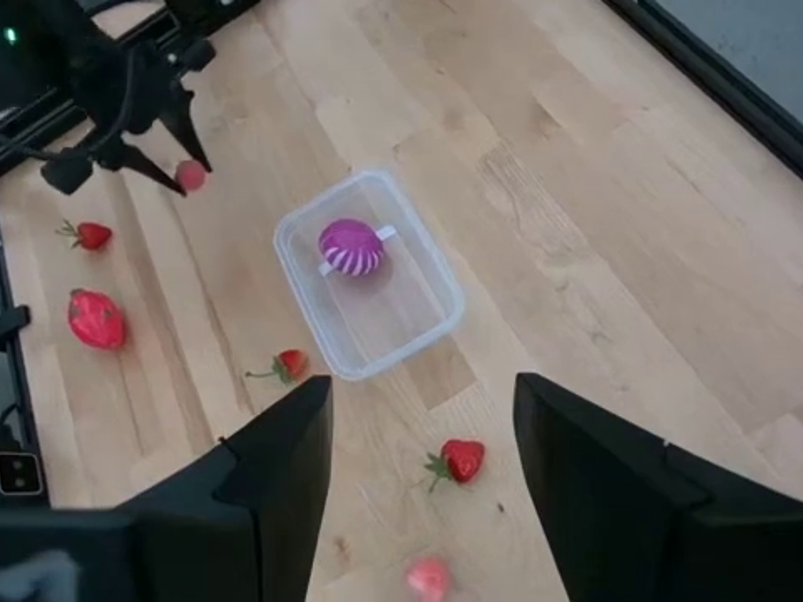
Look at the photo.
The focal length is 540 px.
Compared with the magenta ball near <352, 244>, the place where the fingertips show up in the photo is lower.
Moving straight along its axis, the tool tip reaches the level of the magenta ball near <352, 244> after 36 cm.
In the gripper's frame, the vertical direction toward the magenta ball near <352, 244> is down.
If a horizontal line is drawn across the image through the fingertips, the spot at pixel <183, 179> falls above it.
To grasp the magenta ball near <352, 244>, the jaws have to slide left.
